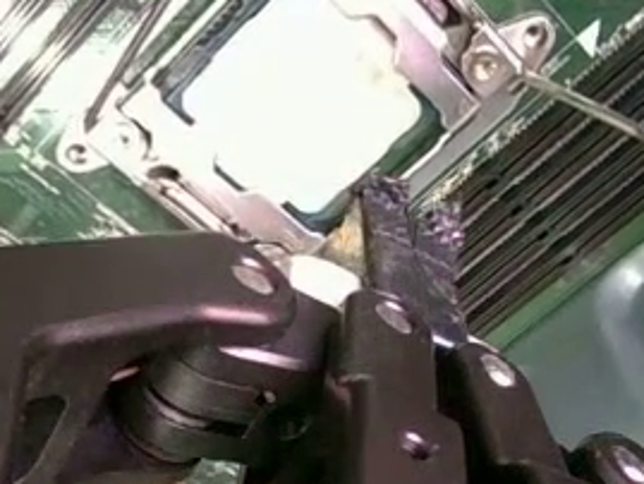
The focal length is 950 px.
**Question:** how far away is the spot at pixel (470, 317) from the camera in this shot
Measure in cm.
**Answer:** about 25.2 centimeters

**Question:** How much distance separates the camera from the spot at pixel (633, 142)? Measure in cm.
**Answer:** about 23.1 centimeters

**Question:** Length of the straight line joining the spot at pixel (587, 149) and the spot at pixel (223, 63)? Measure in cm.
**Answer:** about 8.9 centimeters

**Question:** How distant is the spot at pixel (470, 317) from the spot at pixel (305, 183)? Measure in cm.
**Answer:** about 6.1 centimeters

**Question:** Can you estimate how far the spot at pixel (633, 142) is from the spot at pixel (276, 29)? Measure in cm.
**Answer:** about 9.0 centimeters

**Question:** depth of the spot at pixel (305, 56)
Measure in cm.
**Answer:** about 21.1 centimeters

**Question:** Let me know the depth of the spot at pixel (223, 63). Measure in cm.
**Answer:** about 21.1 centimeters

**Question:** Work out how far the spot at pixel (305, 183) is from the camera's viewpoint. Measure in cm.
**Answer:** about 22.5 centimeters

